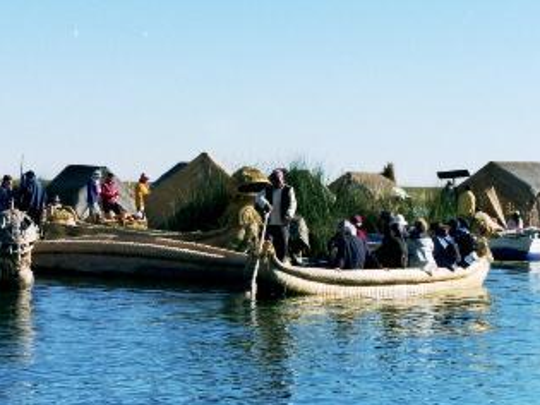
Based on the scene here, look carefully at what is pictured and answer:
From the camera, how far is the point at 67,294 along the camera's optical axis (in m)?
26.6

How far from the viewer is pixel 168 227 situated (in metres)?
36.5

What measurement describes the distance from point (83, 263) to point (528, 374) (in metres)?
14.6

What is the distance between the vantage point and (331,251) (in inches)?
1045

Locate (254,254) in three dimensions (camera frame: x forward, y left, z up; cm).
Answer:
(2512, 30, -99)

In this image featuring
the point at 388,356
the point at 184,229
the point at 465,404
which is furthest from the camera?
the point at 184,229

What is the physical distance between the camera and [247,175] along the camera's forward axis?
117 ft

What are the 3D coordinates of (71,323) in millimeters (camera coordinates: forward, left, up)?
(21883, 3320, -2022)

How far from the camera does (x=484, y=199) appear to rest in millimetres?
47689

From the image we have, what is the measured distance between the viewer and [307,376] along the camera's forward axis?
683 inches

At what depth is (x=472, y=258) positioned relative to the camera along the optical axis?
29552mm

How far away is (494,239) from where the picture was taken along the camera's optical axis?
41.0 m

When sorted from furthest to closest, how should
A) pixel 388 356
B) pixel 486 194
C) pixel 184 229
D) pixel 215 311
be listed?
pixel 486 194, pixel 184 229, pixel 215 311, pixel 388 356

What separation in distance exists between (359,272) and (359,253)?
3.14 ft

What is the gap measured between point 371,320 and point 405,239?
467 centimetres

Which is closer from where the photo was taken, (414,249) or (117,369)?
(117,369)

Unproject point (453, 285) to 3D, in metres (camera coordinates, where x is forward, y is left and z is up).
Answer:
(27.60, -3.78, -1.71)

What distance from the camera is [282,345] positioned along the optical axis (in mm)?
19740

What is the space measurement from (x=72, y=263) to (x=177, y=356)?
1252 cm

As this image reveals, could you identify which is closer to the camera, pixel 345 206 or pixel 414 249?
pixel 414 249

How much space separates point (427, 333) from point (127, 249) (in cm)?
991

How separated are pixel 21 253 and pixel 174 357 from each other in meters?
9.03

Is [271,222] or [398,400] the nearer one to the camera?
[398,400]
